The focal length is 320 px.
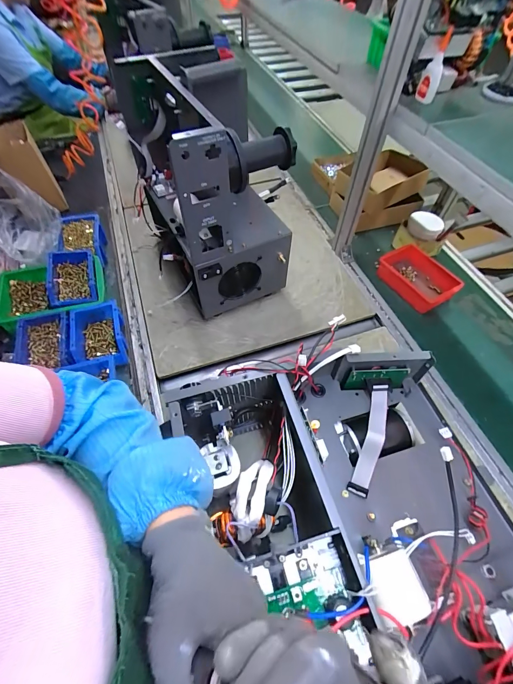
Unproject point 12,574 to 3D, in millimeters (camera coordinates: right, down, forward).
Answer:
(-143, 135, 185)

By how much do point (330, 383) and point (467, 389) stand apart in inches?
15.66

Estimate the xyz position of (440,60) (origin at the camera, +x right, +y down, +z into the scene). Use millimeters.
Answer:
(382, -584, 659)

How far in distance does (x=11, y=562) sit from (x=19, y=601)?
0.022 metres

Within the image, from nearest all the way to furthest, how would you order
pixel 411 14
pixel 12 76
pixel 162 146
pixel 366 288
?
pixel 411 14 < pixel 162 146 < pixel 366 288 < pixel 12 76

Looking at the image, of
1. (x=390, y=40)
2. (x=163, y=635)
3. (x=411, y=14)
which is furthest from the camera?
(x=390, y=40)

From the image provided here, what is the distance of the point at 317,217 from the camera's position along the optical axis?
112.7cm

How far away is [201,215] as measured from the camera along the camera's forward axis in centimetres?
57.6

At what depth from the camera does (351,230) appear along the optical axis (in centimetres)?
94.7

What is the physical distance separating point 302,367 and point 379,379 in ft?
0.525

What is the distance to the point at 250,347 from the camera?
80.4 cm

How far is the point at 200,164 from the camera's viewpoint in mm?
503

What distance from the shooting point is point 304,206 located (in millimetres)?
1138

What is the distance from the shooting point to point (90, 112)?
128.5cm

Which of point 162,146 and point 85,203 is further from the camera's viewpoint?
point 85,203

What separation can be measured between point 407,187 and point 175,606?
3.919ft

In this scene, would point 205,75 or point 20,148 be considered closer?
point 205,75

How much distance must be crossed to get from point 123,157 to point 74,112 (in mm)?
318

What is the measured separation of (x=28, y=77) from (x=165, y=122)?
1.047 meters

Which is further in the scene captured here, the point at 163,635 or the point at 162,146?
the point at 162,146

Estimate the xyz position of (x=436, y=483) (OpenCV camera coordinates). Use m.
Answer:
(0.273, 0.215, 0.481)

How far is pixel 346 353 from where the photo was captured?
19.71 inches

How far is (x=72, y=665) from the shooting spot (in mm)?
197
